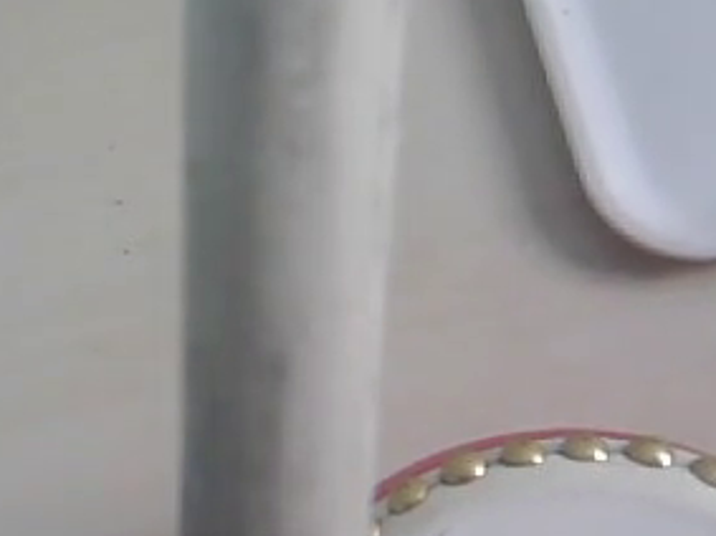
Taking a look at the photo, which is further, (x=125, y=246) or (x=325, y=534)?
(x=125, y=246)

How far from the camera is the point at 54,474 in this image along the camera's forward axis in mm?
364

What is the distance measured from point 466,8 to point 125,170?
0.400ft

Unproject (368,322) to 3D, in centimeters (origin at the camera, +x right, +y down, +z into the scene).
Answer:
(0.1, 0.3, 7.5)

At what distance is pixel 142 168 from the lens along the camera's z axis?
0.40 meters

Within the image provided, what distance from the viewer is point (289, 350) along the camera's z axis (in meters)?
0.07

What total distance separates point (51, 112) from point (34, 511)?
134 mm

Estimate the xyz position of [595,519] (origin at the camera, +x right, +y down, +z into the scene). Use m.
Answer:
(0.037, 0.039, 0.195)

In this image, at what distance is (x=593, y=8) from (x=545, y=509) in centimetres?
24.8

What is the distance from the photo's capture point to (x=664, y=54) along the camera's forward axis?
40.0cm

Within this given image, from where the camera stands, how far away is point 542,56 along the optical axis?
1.311 feet

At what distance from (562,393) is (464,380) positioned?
2.8 centimetres

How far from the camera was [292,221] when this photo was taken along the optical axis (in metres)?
0.07

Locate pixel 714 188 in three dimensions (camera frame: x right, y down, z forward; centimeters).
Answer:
(10.5, -2.3, 38.1)

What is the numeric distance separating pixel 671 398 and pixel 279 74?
306 mm

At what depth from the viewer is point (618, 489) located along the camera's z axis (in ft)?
0.65

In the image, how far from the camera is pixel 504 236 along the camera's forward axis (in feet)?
1.25

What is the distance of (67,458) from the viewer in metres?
0.37

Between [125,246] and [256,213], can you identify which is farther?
[125,246]

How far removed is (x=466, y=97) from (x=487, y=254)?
54 millimetres
